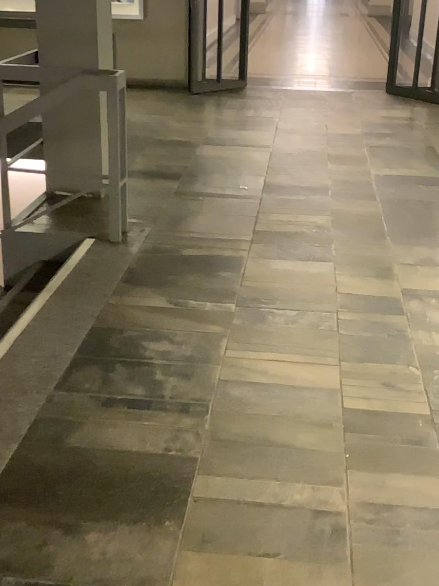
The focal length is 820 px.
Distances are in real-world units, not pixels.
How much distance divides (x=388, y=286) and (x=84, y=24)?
239 centimetres

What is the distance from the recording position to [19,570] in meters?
2.13

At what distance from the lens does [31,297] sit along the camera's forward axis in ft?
12.8

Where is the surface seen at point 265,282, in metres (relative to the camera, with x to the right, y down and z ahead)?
(0.22, -0.05, 3.96)

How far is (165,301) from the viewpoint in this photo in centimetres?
373

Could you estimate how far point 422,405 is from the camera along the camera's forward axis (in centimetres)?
293

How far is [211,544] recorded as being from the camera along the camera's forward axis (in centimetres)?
225

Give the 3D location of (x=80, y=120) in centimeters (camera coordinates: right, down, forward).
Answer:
(-75, -93, 437)

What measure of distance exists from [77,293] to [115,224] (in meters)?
0.77

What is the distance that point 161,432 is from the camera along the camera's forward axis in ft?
9.00

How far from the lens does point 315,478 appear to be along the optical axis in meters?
2.53

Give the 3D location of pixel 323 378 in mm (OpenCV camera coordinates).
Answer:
(390, 321, 3104)

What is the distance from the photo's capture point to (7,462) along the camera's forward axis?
2553 mm

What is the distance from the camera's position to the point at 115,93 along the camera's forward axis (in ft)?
14.4
